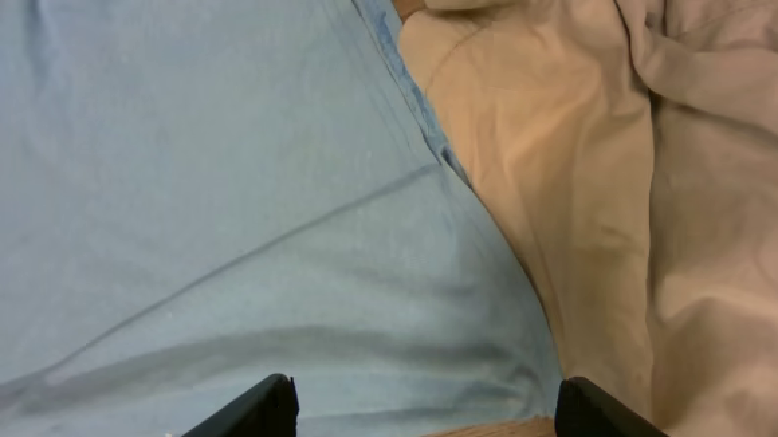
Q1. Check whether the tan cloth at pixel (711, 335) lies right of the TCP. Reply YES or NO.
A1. YES.

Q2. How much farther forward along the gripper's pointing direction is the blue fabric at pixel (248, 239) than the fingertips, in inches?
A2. The blue fabric at pixel (248, 239) is 6.5 inches ahead.

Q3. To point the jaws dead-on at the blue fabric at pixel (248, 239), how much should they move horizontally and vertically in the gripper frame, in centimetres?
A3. To line the gripper up with the blue fabric at pixel (248, 239) in its own frame, it should move 10.7 centimetres left and 3.7 centimetres down.

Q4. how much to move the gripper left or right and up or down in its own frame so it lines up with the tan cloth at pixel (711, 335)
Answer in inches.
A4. Aligning the claw with the tan cloth at pixel (711, 335) in the gripper frame takes 4.6 inches right and 1.5 inches down.

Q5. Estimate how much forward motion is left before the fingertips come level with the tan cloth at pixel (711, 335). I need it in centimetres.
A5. About 7.3 centimetres, forward only.

